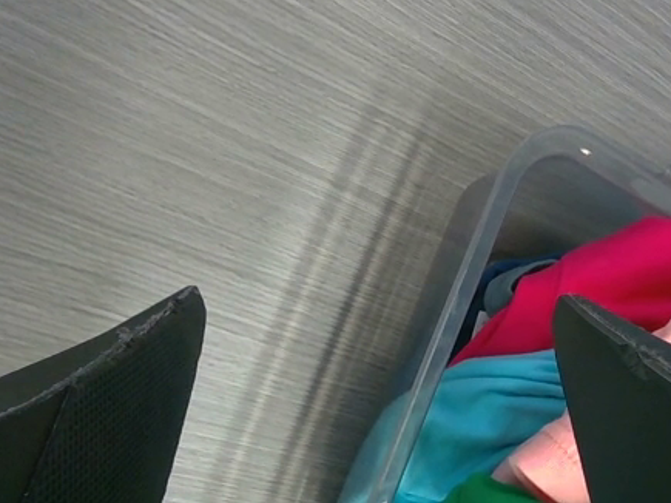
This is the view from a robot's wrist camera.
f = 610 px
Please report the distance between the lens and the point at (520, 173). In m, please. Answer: 0.283 m
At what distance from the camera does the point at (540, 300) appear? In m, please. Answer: 0.316 m
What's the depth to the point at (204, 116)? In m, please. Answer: 0.318 m
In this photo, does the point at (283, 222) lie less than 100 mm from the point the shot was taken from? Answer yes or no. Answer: no
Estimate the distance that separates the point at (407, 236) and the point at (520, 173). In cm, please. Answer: 9.6 cm
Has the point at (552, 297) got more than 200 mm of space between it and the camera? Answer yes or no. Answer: yes
